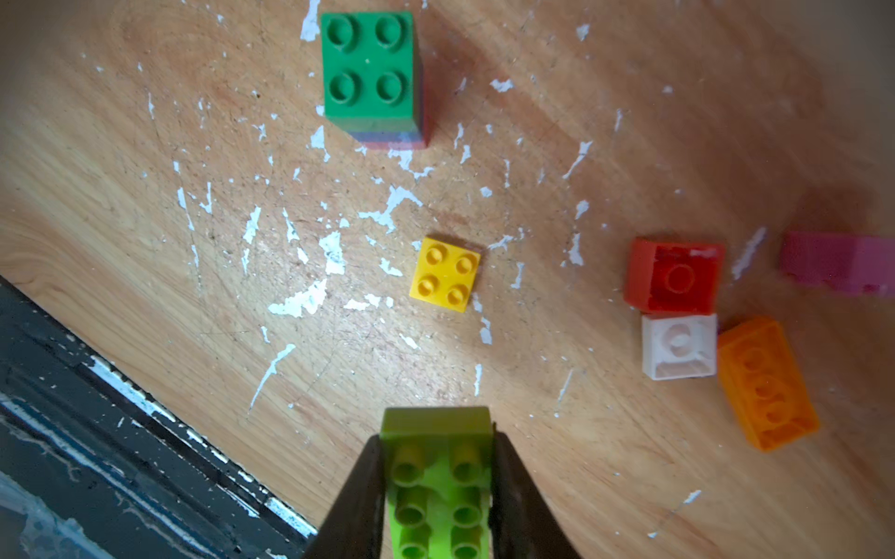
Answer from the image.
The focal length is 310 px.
- Looking at the picture, what's the actual width of the yellow brick @ [445, 264]? Answer in a sentence.
- For the yellow brick @ [445, 264], the width is 3.1 centimetres.
- Give an estimate of the overall length of the orange brick @ [760, 375]. Answer in a sentence.
- Tip to tip, the orange brick @ [760, 375] measures about 6.8 centimetres.
- between the yellow brick @ [445, 264] and the lime lego brick @ [436, 441] which is further from camera
Answer in a sentence.
- As for the yellow brick @ [445, 264] and the lime lego brick @ [436, 441], the farther away is the yellow brick.
